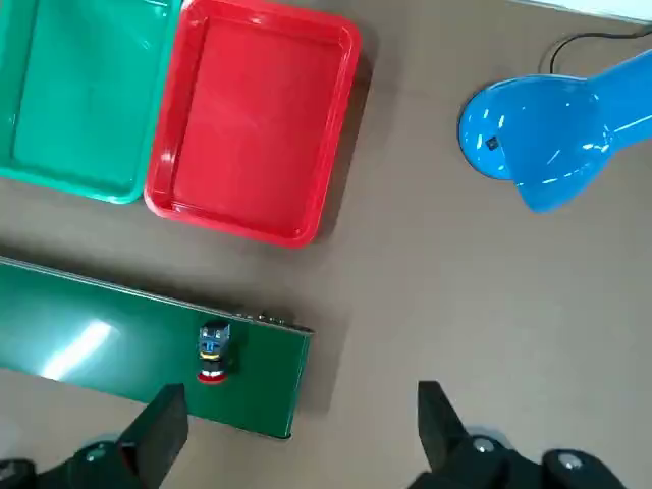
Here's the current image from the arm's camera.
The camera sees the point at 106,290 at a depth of 551 mm.
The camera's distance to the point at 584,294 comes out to 579 mm.
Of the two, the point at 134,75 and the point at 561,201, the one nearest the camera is the point at 561,201.
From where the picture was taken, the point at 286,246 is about 568 mm away.
